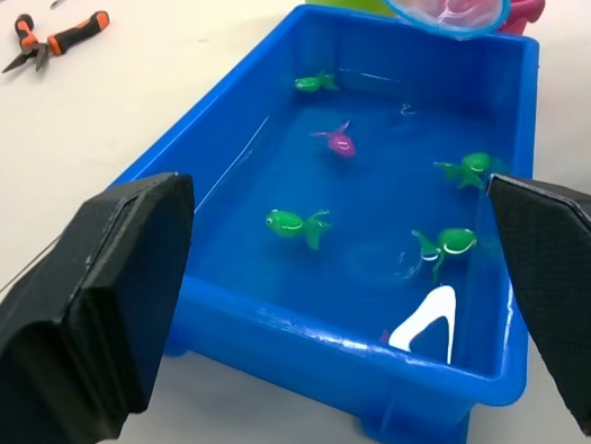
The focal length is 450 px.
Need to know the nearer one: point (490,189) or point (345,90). Point (490,189)
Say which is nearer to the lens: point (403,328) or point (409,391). Point (409,391)
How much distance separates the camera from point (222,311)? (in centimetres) 17.0 cm
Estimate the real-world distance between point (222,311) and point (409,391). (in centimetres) 7.5 cm
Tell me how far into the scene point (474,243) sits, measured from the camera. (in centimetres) 24.6 cm
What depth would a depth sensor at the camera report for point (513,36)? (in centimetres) 27.9 cm
